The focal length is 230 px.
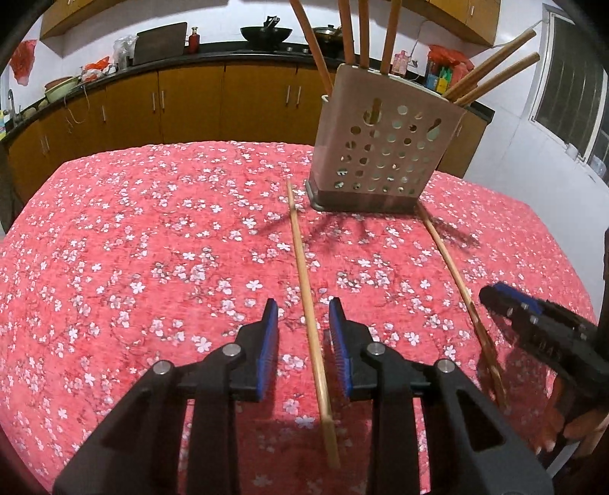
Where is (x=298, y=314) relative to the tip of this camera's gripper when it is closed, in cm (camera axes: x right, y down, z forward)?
(-0.3, 0.9, 2.2)

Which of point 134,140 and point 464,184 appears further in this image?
point 134,140

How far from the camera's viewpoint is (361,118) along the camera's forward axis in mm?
162

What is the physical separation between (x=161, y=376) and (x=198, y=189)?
21.0 cm

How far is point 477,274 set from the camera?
20.6 centimetres

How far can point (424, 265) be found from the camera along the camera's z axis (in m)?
0.20

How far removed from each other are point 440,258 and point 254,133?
4.162 ft

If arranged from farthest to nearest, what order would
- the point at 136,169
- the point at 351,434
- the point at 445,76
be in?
the point at 445,76 → the point at 136,169 → the point at 351,434

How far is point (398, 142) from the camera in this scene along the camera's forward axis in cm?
18.3

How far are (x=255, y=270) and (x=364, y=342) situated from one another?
0.11 meters

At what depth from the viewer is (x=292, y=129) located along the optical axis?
122.4cm

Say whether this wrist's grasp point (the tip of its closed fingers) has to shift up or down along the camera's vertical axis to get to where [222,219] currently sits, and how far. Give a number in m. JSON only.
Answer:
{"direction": "up", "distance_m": 0.061}

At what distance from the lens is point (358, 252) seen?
19.9 centimetres

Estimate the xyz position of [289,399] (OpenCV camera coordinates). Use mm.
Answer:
(-8, 86, 113)

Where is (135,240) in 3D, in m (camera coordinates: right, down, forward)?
(-0.149, -0.007, 0.169)

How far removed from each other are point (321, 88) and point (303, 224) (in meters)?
1.20

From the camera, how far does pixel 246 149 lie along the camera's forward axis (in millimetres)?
301

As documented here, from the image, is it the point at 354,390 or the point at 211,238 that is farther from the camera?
the point at 211,238

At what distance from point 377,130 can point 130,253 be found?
23.3cm

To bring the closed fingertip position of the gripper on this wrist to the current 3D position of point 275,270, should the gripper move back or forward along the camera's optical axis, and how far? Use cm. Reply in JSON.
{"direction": "forward", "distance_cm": 4.4}

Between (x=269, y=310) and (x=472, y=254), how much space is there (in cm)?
25.0

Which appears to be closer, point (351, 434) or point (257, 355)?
point (257, 355)

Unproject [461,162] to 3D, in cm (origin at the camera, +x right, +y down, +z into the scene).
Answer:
(130.1, -70.7, 151.8)

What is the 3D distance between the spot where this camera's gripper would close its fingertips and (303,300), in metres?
0.03

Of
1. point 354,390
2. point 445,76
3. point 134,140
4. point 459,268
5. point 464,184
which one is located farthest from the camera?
point 445,76

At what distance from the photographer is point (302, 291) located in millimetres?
162

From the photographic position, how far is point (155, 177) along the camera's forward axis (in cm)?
23.5
